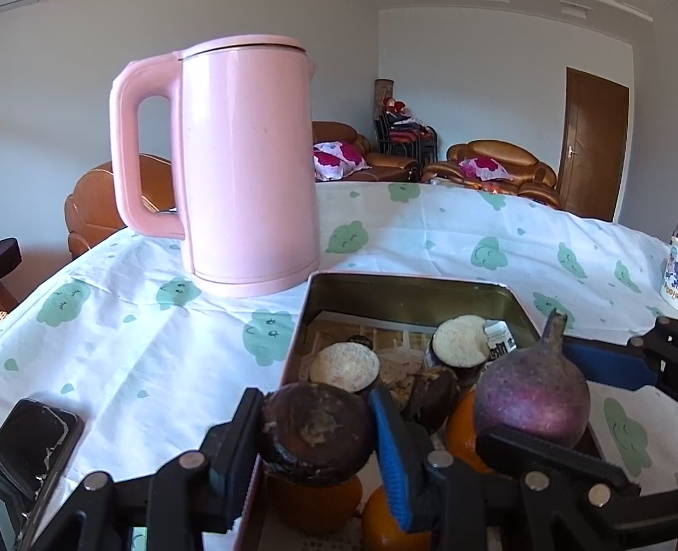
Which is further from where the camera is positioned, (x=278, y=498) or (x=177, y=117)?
(x=177, y=117)

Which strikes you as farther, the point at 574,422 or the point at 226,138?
the point at 226,138

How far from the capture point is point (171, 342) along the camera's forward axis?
0.22 m

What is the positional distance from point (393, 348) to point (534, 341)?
0.10 metres

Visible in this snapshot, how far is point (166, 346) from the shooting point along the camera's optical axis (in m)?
0.22

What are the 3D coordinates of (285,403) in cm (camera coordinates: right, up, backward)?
(-1.7, -4.0, -9.7)

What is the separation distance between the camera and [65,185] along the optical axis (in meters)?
1.52

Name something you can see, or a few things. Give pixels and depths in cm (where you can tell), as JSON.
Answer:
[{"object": "dark phone", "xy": [18, 484]}, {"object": "metal tin", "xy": [412, 290], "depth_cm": 23.5}, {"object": "dark brown round fruit", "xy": [315, 447], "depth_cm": 8.6}, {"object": "purple root", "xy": [534, 393], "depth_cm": 9.0}, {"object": "tall pink kettle", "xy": [245, 161], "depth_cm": 25.0}]

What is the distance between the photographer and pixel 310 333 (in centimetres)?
23.2

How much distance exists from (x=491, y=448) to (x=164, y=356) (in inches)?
8.31

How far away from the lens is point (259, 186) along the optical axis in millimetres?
263

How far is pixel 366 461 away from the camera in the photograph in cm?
9.1

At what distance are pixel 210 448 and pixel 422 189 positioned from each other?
42.0 cm

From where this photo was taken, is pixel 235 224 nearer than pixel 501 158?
Yes

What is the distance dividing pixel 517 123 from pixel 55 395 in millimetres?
4565

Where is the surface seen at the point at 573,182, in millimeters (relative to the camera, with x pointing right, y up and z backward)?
(2959, 1265, -3283)

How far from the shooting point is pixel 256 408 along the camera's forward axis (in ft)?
0.32

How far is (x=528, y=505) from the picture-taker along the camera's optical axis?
5.2 cm
